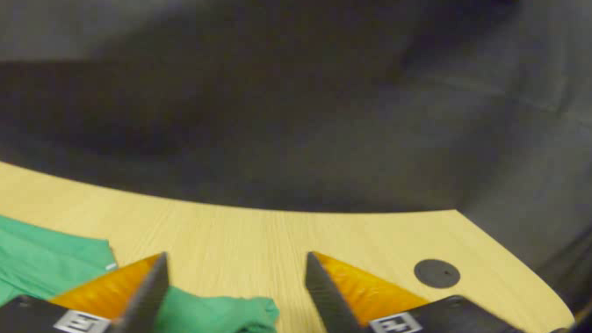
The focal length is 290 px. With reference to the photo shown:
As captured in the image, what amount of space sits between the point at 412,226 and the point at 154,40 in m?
0.404

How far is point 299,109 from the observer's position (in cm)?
30.5

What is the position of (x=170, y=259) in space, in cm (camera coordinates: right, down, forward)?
(-10.6, 9.8, 22.0)

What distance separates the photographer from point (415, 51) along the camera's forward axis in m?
0.279

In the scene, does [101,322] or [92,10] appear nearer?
[101,322]

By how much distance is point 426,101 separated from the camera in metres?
0.308

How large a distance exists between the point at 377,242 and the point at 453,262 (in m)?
0.101

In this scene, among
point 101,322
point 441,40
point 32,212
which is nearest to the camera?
point 101,322

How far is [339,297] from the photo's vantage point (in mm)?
107

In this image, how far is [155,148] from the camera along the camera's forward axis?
312 mm

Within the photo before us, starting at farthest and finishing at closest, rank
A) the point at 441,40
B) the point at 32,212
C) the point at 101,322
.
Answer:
the point at 441,40 > the point at 32,212 > the point at 101,322

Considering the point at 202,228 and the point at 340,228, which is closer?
the point at 202,228

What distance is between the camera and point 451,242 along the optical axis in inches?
11.99

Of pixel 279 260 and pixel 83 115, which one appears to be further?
pixel 83 115

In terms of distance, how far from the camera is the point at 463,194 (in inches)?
14.72

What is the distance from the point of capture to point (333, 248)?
0.926 feet

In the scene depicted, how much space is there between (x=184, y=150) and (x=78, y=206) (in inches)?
6.01

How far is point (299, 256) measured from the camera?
261mm

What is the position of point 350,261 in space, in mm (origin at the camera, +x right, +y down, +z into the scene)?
(57, 107, 263)

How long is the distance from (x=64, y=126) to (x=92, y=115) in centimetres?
5.7

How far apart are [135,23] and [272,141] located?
0.224 meters

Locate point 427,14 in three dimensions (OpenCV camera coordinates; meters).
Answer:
(0.165, -0.188, 0.255)

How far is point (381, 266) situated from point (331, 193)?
0.132 m
